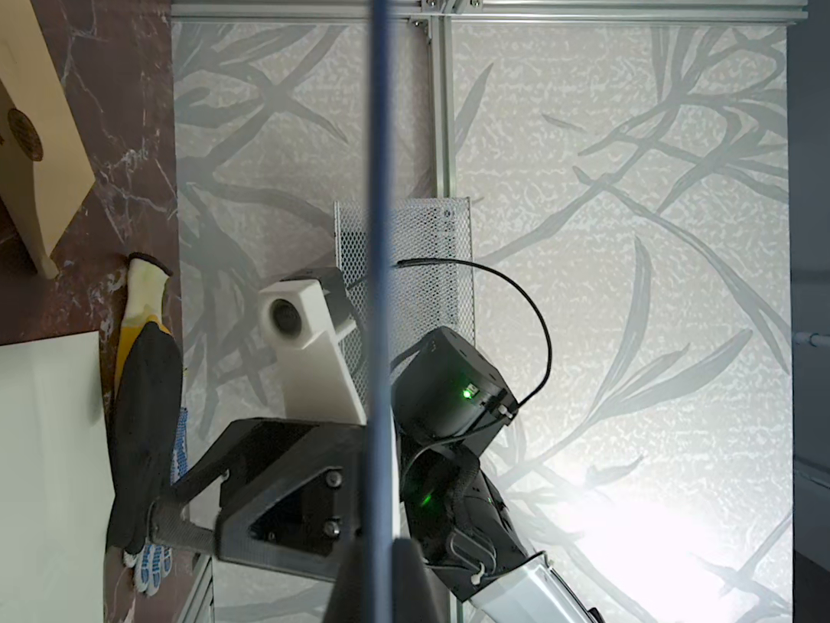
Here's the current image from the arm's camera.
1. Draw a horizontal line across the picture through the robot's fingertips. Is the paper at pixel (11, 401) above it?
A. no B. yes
B. yes
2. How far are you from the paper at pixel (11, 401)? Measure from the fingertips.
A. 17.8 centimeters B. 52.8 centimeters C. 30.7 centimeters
C. 30.7 centimeters
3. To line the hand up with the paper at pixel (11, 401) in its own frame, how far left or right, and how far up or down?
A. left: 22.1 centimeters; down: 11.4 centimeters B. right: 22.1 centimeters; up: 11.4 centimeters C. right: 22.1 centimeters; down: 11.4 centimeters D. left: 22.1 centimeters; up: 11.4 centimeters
A. left: 22.1 centimeters; down: 11.4 centimeters
